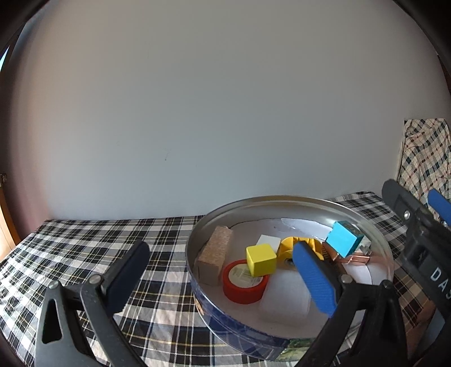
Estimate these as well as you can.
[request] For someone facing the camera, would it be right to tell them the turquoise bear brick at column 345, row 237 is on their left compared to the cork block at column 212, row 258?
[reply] yes
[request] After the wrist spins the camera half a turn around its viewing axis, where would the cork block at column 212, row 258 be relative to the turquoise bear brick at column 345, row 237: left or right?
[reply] right
